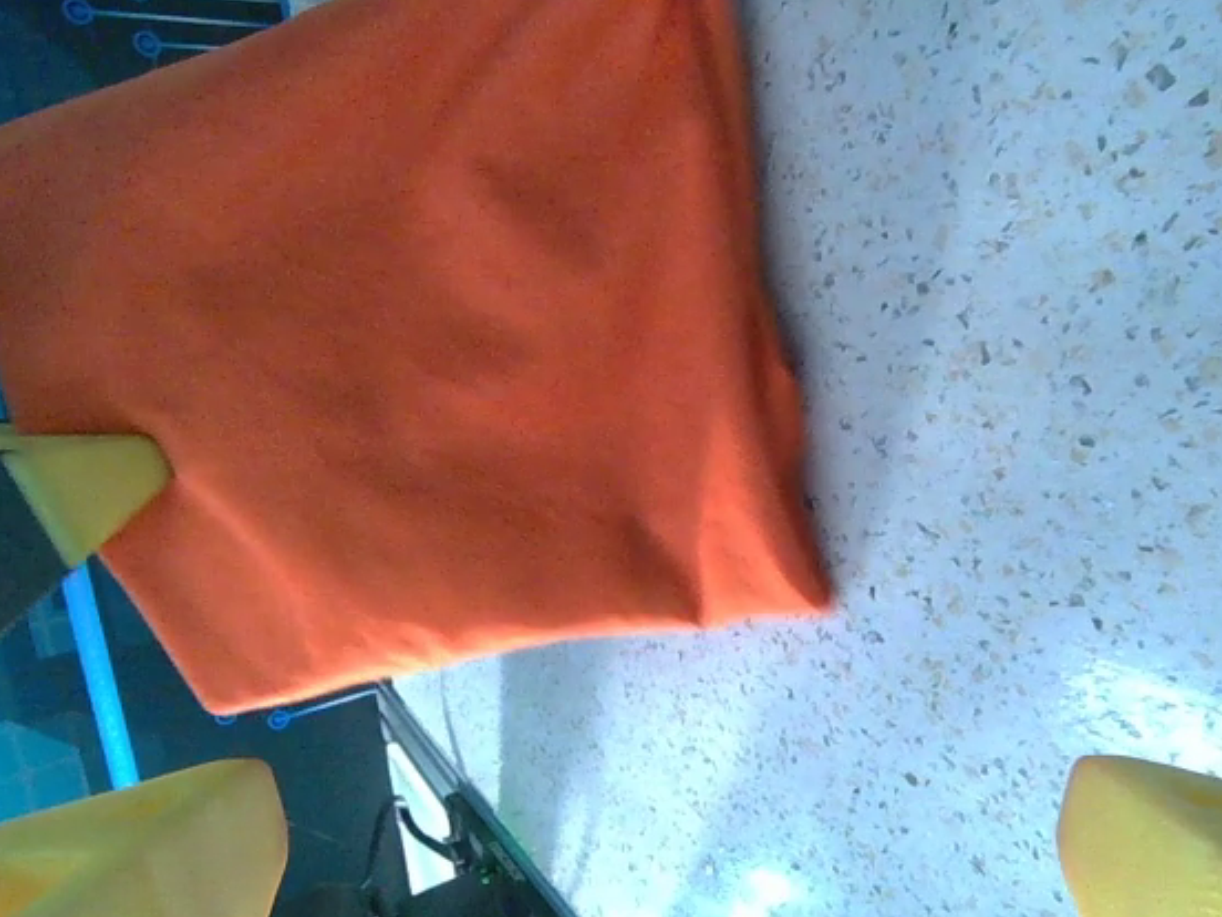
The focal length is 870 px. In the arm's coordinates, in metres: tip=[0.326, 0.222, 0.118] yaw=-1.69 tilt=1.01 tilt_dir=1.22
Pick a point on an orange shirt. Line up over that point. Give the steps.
Orange shirt: at (410, 317)
Where the gripper would land: (1193, 586)
Gap right in the image ≈ -0.174 m
Gap up in the image ≈ 0.039 m
Image right, in the arm's axes = (cos(yaw), sin(yaw)) = (cos(-1.69), sin(-1.69)) = (-0.119, -0.993)
Image up, in the arm's axes = (-sin(yaw), cos(yaw)) = (0.993, -0.119)
Move = gap right × image right + gap up × image up = -0.174 × (-0.119, -0.993) + 0.039 × (0.993, -0.119) = (0.059, 0.168) m
New position = tip + move = (0.326, 0.222) + (0.059, 0.168) = (0.385, 0.390) m
Length of the move = √(0.059² + 0.168²) = 0.178 m
Already lined up (within 0.02 m)? 0.178 ≥ 0.02, so no
